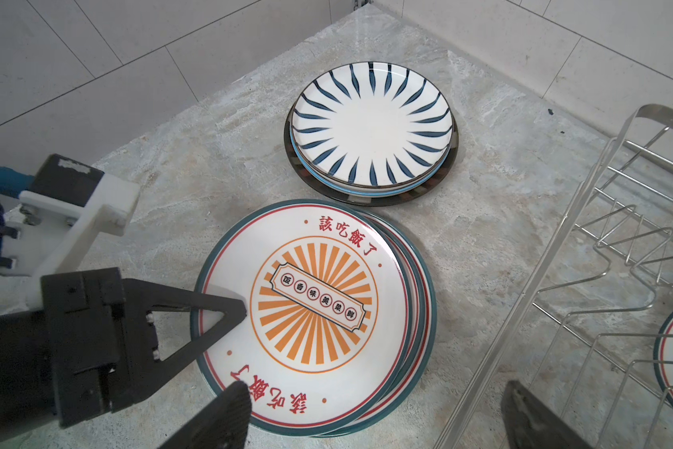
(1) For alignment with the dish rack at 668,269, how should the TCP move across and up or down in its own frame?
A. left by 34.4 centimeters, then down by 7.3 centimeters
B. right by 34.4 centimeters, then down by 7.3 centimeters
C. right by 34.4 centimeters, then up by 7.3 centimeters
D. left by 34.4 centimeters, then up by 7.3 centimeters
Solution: B
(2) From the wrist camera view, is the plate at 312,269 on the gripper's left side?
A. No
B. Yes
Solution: B
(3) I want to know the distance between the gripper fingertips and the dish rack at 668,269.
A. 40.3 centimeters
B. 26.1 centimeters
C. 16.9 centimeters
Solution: A
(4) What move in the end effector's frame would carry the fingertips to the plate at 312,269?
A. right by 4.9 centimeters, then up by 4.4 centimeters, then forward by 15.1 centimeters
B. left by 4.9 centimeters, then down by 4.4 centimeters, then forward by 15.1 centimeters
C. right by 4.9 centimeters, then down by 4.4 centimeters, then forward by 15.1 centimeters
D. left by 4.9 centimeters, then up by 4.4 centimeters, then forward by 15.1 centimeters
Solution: B
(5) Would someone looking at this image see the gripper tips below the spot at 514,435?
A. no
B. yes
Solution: A
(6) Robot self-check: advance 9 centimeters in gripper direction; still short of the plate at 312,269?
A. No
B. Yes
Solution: B
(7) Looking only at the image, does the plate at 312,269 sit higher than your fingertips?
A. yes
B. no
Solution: A
